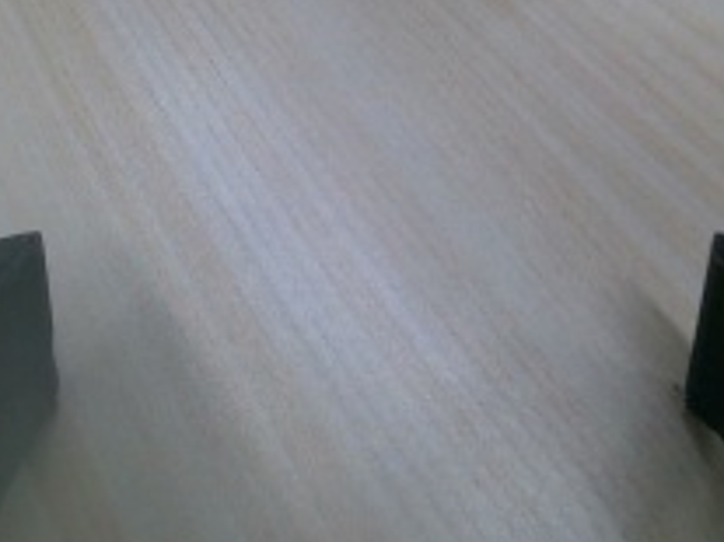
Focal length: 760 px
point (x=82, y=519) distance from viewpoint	9.2 cm.
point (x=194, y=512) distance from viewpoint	9.4 cm.
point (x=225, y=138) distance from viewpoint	11.7 cm.
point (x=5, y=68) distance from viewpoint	12.1 cm.
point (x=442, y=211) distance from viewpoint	11.4 cm.
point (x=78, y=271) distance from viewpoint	10.6 cm.
